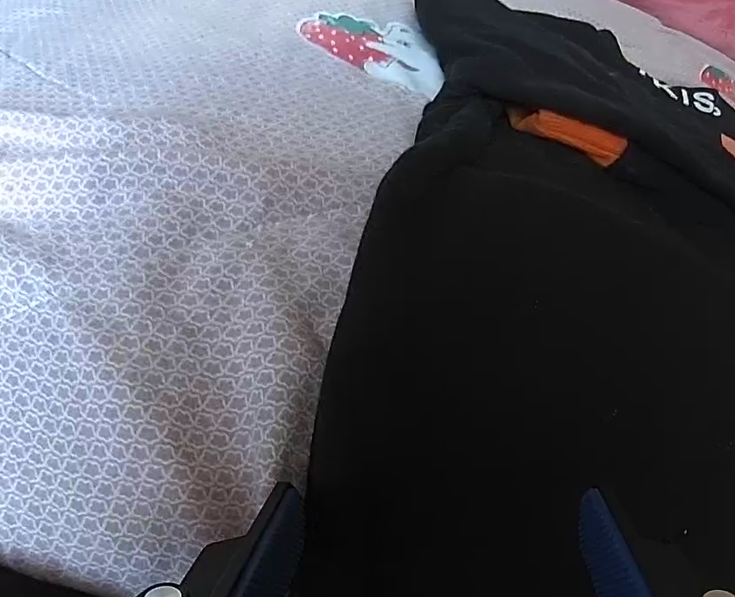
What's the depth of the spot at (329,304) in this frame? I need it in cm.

about 14.6 cm

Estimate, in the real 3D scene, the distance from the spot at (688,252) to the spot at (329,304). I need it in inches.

about 5.9 in

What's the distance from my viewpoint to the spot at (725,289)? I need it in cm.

about 18.7 cm

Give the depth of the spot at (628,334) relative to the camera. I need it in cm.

about 15.3 cm

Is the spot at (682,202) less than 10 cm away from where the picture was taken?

nope

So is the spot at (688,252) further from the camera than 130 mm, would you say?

yep

